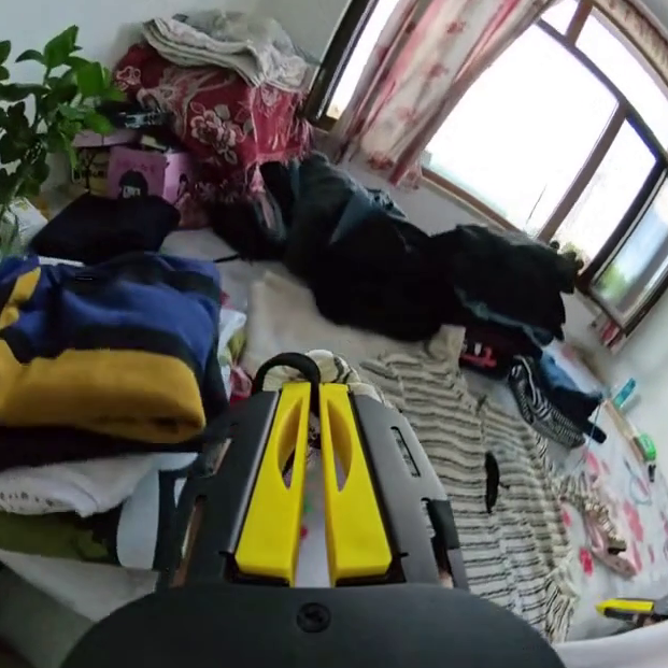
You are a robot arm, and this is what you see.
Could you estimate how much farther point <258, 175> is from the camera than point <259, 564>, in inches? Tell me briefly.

42 in.

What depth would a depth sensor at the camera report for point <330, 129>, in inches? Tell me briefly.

The camera is 77 in from point <330, 129>.

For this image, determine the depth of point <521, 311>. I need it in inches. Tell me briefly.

Somewhere near 32 in.

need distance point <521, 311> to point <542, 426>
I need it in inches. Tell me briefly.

~18 in

